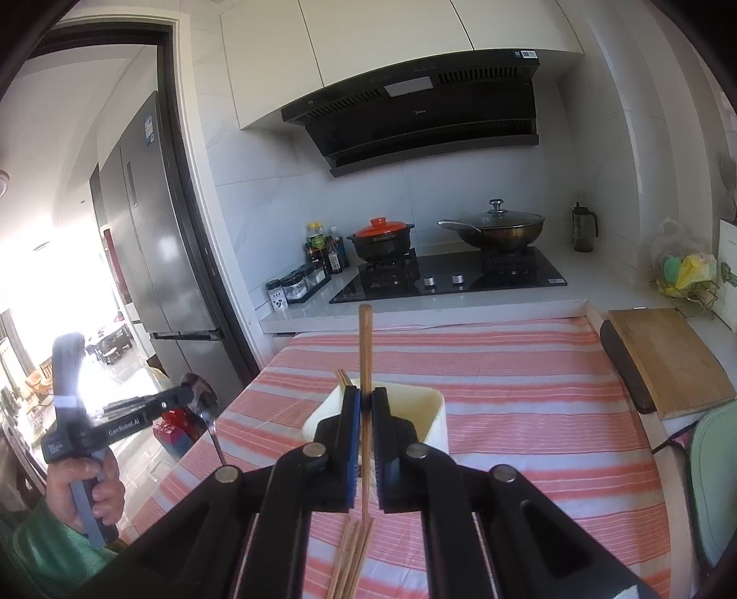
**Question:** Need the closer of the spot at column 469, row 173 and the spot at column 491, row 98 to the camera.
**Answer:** spot at column 491, row 98

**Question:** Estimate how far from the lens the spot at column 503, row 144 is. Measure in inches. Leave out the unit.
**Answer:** 32.9

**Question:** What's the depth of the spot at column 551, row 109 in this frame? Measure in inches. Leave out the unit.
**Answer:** 28.6

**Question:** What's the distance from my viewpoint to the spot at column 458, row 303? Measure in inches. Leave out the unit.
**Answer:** 28.1

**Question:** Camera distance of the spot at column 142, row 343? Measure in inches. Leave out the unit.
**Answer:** 85.4

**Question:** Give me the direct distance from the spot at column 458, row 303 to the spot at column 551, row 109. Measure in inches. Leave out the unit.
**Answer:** 38.6

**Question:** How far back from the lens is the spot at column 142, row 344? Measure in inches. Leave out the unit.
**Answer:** 86.5

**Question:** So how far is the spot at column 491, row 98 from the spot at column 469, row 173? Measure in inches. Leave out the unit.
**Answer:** 14.2

